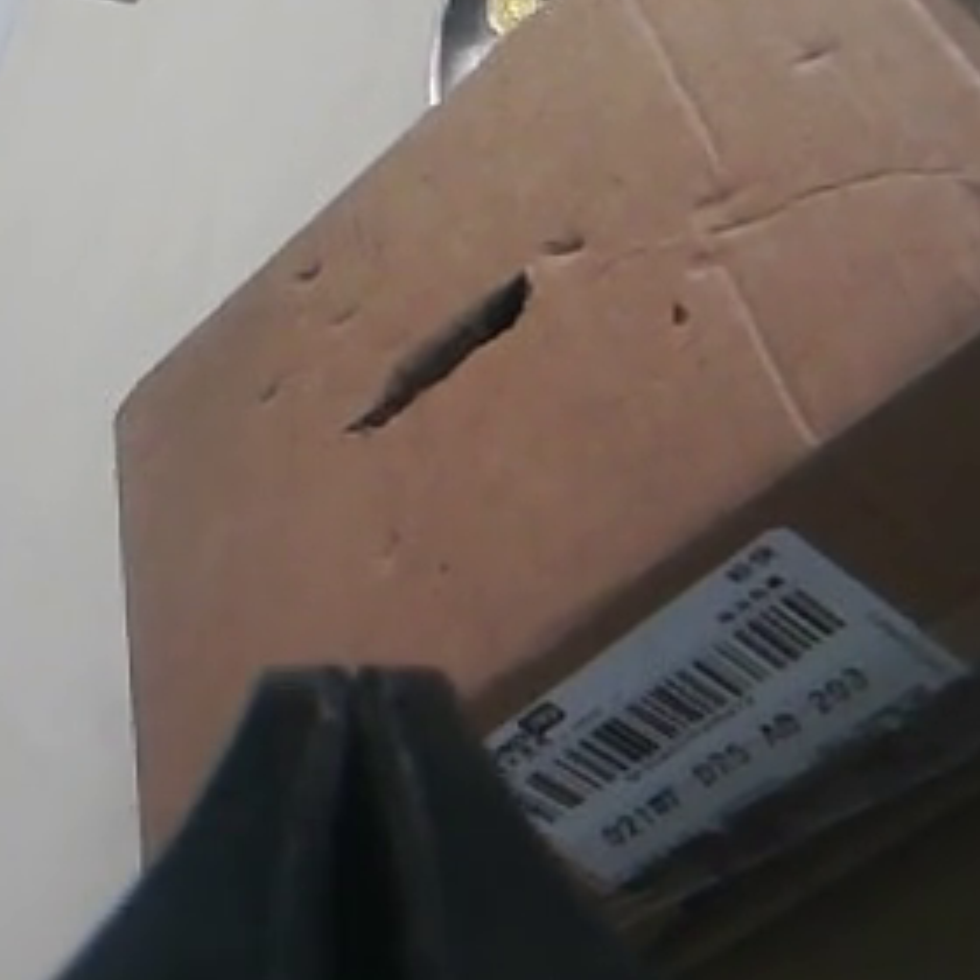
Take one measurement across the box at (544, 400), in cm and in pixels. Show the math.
True size ≈ 15.8 cm
Edges: (347, 189), (905, 788)
Size in the image = √((905 - 347)² + (788 - 189)²) = 819 px
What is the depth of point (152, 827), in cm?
31.5
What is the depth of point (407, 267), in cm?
33.3
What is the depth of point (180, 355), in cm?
38.3
